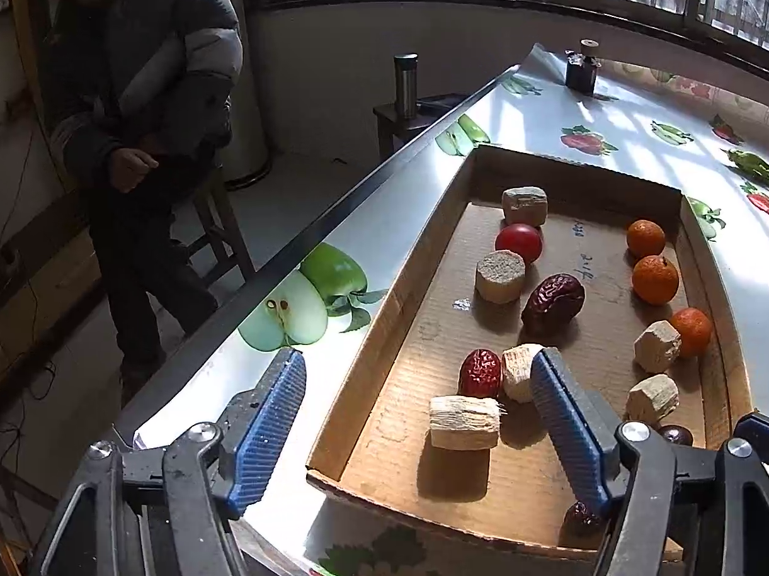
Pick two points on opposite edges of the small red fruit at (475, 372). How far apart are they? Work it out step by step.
Real span ≈ 2.0 cm
Edge pixels: (460, 372), (501, 372)
Span in pixels = 501 - 460 = 41 px
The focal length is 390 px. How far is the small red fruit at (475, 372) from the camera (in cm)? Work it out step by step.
Depth = focal length · real span / span in pixels = 390 · 2.0 / 41 = 19.0 cm
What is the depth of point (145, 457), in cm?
6.5
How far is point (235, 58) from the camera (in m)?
0.73
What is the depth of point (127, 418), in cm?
16.3
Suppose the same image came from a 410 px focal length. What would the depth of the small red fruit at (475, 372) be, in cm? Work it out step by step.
Depth = focal length · real span / span in pixels = 410 · 2.0 / 41 = 20.0 cm
